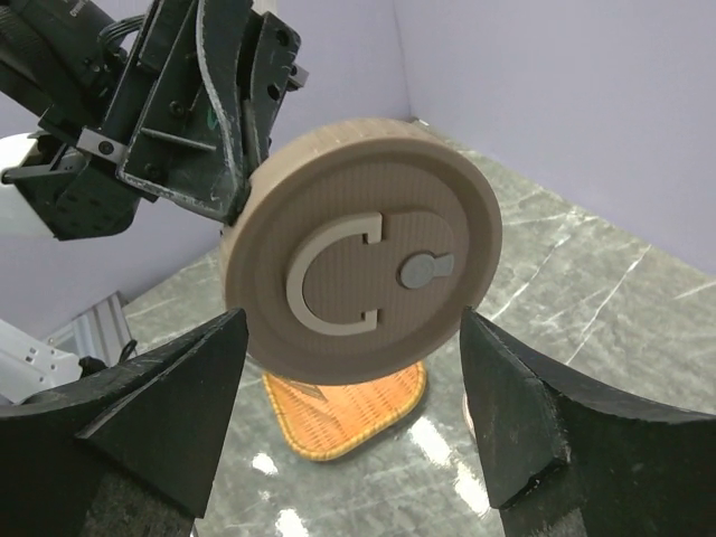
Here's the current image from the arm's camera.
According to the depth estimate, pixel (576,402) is 0.07 meters from the camera.
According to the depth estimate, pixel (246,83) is 0.19 meters from the camera.
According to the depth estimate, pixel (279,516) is 0.51 meters from the camera.
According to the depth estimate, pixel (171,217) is 0.81 meters from the camera.
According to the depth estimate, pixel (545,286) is 0.62 meters from the camera.
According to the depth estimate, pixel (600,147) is 0.62 meters from the camera.
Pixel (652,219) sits 0.61 meters from the camera.
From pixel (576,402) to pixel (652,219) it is 0.65 meters.
